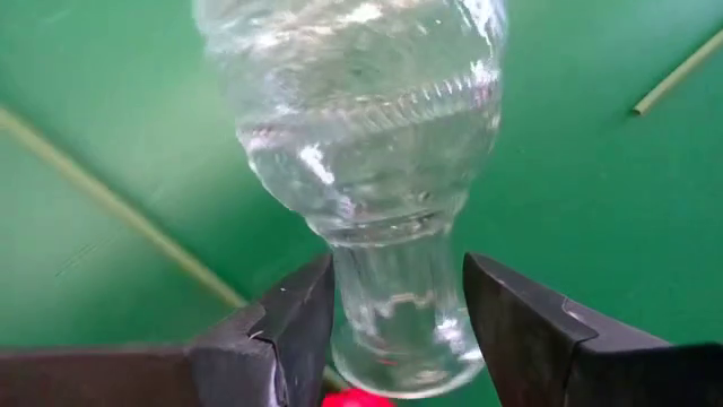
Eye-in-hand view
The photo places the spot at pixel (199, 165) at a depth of 12.7 centimetres.
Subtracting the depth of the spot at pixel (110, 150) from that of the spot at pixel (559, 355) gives -6.0 centimetres.
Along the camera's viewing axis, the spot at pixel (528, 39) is 14.5 centimetres out.
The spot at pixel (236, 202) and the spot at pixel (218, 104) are 3.5 centimetres apart.
